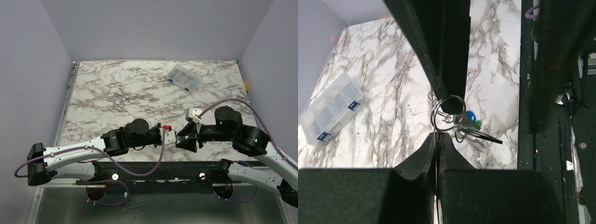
| nearest pick (the surface at column 553, row 75, the marble-print table seen at column 390, row 94) | The surface at column 553, row 75. |
| the surface at column 438, row 115–the marble-print table seen at column 390, row 94 distance | 17.7 centimetres. |
| estimated 3D distance, the surface at column 553, row 75 to the surface at column 572, row 206 | 31.8 centimetres. |
| distance from the surface at column 541, row 44 to the surface at column 509, row 128 | 32.9 centimetres. |
